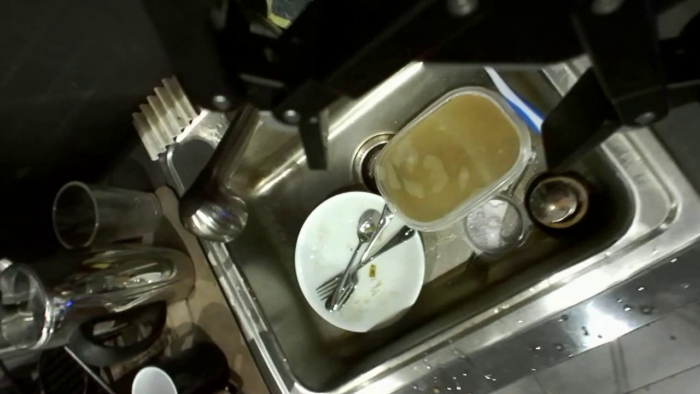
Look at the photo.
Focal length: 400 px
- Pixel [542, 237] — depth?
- 0.437m
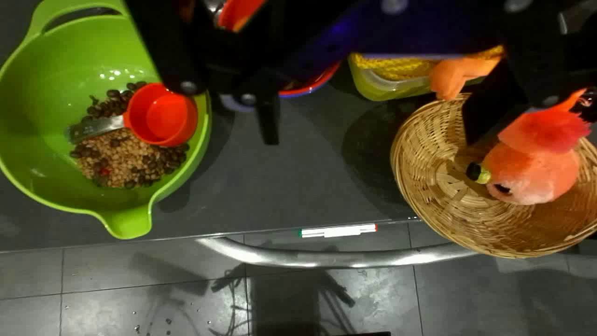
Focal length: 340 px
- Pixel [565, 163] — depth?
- 0.400m
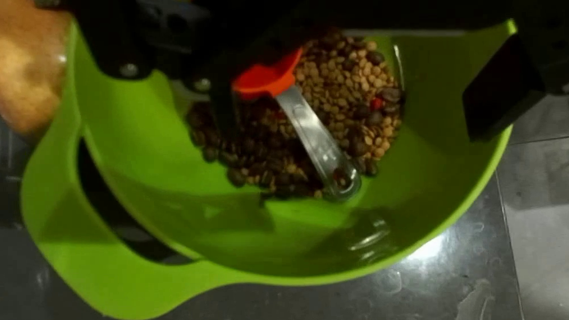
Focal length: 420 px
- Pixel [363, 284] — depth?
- 0.327m
